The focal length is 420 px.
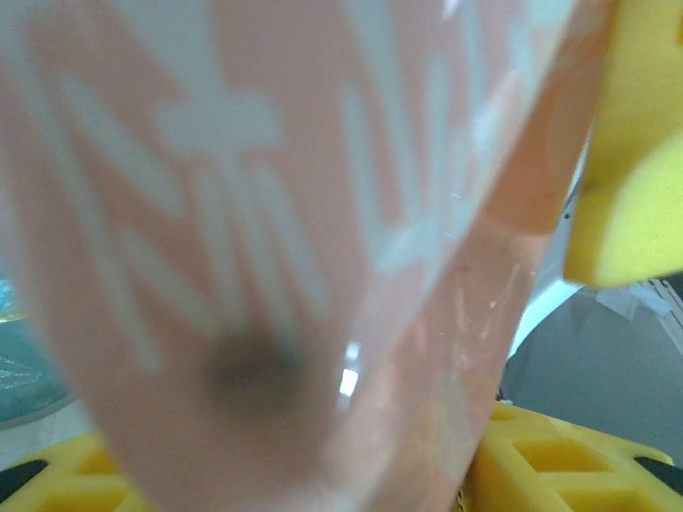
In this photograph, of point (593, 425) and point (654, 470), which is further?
point (593, 425)

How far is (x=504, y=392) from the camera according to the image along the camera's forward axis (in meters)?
0.58

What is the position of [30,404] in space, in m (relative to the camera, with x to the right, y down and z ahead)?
(-0.314, 0.152, 0.427)

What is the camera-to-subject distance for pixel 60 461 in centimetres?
6.2

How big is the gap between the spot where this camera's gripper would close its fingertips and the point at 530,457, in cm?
3.9

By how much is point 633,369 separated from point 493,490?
74.9cm

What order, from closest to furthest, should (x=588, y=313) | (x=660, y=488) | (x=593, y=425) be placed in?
(x=660, y=488) → (x=593, y=425) → (x=588, y=313)

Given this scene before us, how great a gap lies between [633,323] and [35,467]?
2.897ft

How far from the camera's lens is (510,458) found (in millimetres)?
64

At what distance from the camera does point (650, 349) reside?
27.25 inches

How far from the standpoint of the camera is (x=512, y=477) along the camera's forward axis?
61 millimetres

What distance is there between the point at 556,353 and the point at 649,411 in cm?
14.1

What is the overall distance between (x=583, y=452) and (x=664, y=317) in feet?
2.93

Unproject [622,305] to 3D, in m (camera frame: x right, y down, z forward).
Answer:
(0.525, 0.088, 0.758)

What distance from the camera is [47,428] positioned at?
43.1 cm

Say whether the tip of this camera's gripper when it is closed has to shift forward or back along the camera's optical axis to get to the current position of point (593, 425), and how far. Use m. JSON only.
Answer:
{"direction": "forward", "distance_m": 0.471}

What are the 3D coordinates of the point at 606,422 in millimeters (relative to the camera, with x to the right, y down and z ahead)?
(373, 228, 571)

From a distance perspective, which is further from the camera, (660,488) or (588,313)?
(588,313)

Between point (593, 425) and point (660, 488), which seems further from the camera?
point (593, 425)

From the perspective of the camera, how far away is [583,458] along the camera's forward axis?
6.7 centimetres

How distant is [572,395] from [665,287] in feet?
1.36

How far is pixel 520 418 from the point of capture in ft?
0.25

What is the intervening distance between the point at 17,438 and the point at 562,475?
1.725 ft

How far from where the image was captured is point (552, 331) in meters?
0.68

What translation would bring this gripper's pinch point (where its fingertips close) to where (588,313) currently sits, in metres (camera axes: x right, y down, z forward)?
(0.443, 0.062, 0.635)

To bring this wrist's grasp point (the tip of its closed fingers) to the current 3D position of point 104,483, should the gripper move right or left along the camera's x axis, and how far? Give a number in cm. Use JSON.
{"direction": "left", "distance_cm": 3.3}

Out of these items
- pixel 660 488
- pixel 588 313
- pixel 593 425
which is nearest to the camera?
pixel 660 488
